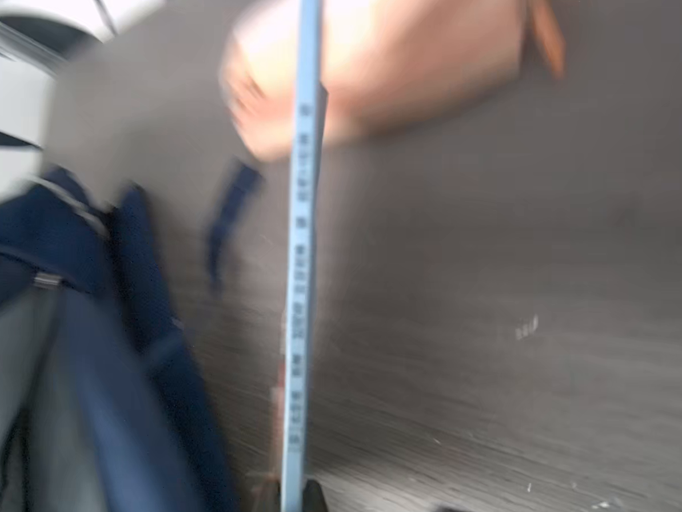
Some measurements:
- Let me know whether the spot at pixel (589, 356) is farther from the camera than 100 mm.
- Yes.
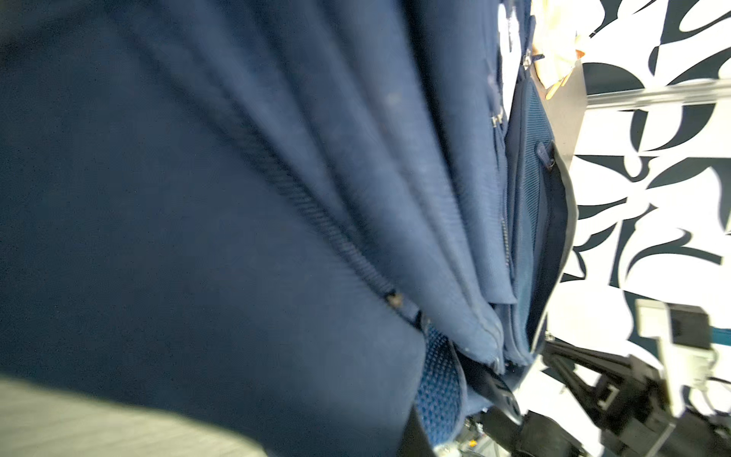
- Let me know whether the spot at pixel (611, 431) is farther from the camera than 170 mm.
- Yes.
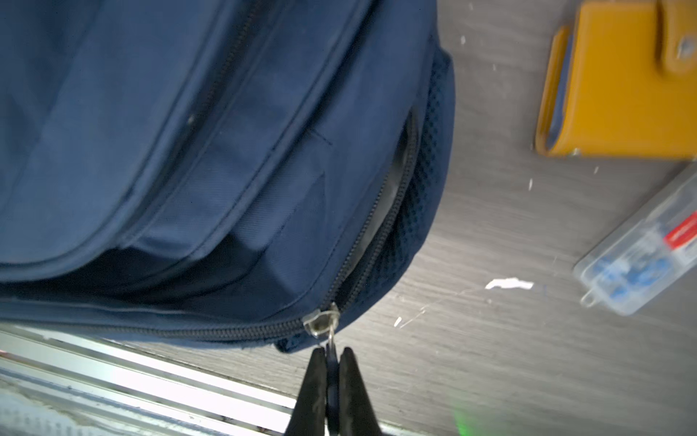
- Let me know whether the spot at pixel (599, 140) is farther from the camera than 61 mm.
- Yes.
